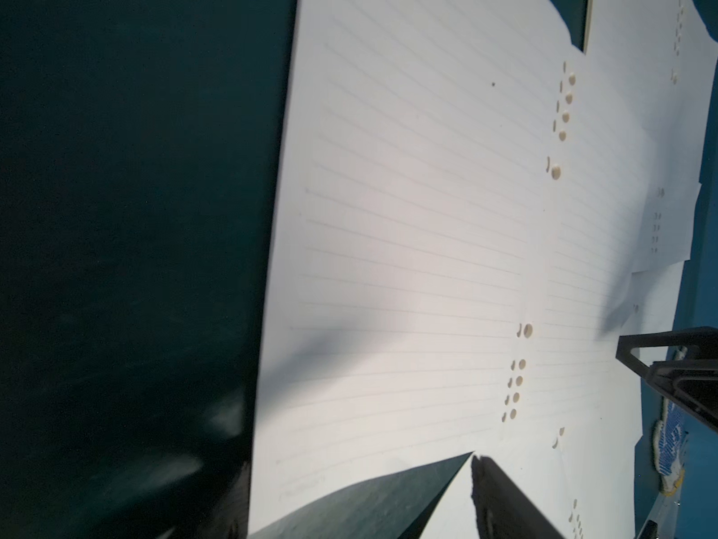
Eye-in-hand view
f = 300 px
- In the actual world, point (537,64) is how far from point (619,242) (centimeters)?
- 15.6 centimeters.
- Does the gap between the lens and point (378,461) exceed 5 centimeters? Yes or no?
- Yes.
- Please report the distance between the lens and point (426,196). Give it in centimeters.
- 12.0 centimeters.
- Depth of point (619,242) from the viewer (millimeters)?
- 227 millimeters.
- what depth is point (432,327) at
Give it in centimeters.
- 12.9 centimeters.
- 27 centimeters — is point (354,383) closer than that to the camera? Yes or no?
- Yes.
